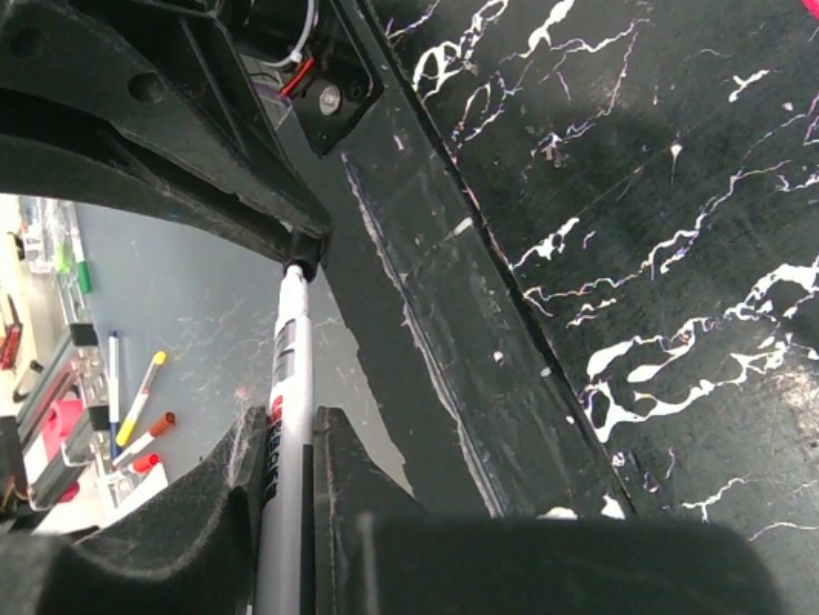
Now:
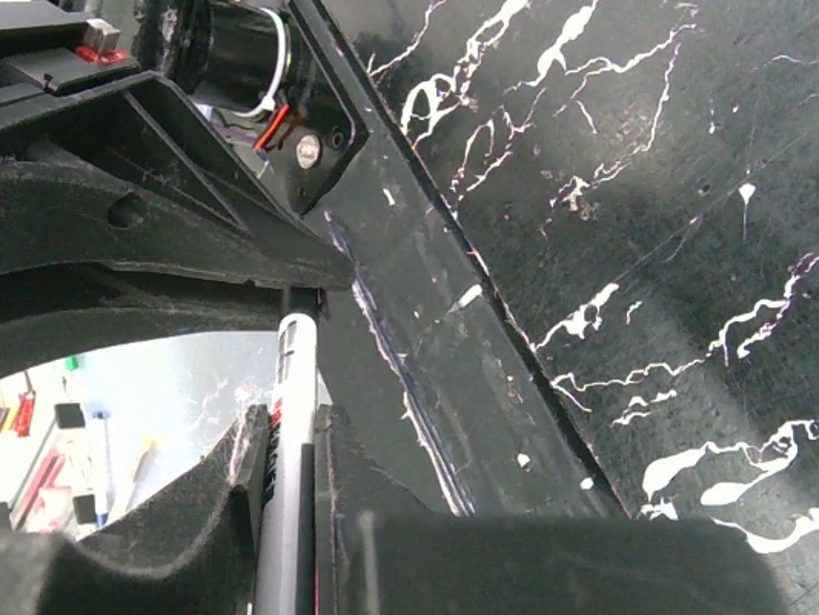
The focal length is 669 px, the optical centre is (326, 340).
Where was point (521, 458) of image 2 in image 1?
[496, 355]
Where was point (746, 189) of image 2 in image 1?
[675, 148]
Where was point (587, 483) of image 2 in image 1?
[546, 372]
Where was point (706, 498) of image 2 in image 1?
[631, 378]
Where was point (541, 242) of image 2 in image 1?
[522, 183]
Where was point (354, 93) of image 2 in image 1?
[372, 51]
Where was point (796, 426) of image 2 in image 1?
[696, 322]
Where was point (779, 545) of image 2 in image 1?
[678, 407]
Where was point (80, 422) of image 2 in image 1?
[93, 340]
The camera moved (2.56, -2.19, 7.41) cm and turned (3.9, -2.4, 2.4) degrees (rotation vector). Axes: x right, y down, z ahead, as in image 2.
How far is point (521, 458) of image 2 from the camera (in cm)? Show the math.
Same point in image 1: (496, 355)
Lens distortion: small
Corrected for the turn = (496, 355) rotated by (-3.9, 2.4, -2.4) degrees = (528, 393)
Shift in y = 393 - 458 = -65 px
Pixels from centre = 393 - 340 = 53 px
Depth = (focal length * move down - pixels from centre * move ahead) / shift = (669 * (-2.19) - 53 * 7.41) / (-65) = (-1465.11 - 392.73) / (-65) = -1857.84 / (-65) = 28.6 cm
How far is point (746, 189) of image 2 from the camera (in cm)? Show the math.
Same point in image 1: (675, 148)
Lens distortion: small
Corrected for the turn = (675, 148) rotated by (-3.9, 2.4, -2.4) degrees = (697, 178)
Shift in x = 697 - 746 = -49 px
Pixels from centre = 697 - 326 = 371 px
Depth = (focal length * move right - pixels from centre * move ahead) / shift = (669 * 2.56 - 371 * 7.41) / (-49) = (1712.64 - 2749.11) / (-49) = -1036.47 / (-49) = 21.2 cm
